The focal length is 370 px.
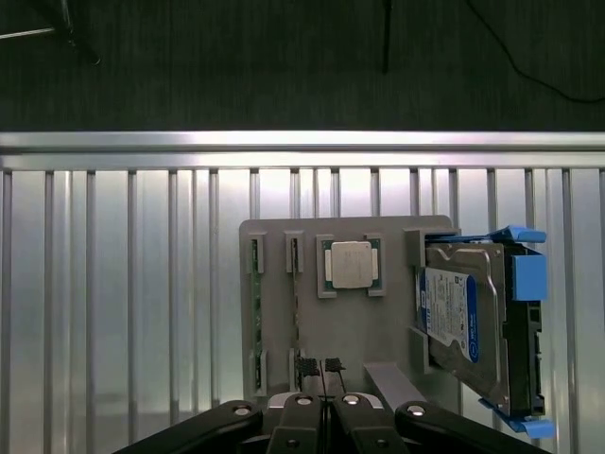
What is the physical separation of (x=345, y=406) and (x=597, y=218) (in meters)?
0.41

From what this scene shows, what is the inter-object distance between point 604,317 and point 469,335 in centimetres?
23.4

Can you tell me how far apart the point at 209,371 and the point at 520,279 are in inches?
11.08

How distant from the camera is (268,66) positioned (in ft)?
4.04

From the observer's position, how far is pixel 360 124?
1.24 metres

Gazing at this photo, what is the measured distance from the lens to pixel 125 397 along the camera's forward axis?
0.35 metres

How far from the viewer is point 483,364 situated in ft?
0.78

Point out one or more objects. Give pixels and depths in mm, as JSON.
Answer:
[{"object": "ram", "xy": [294, 254], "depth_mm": 335}, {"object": "gray holder", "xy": [359, 325], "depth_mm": 358}, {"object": "hard drive", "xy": [463, 322], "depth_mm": 262}, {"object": "processor", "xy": [350, 262], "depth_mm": 347}]

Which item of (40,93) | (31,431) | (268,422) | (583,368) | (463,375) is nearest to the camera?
(268,422)

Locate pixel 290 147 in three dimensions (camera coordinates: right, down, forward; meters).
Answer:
(-0.011, -0.084, 0.372)

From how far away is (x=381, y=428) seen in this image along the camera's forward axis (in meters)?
0.09

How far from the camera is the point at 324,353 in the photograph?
35.6cm

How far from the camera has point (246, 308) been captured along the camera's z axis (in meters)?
0.36

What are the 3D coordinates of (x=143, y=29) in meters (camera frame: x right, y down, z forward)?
(-0.524, -0.666, 1.218)

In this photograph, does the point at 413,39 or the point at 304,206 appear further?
the point at 413,39

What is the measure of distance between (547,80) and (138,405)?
1.55 meters

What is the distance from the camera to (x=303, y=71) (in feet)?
4.05

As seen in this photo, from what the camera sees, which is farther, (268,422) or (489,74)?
(489,74)
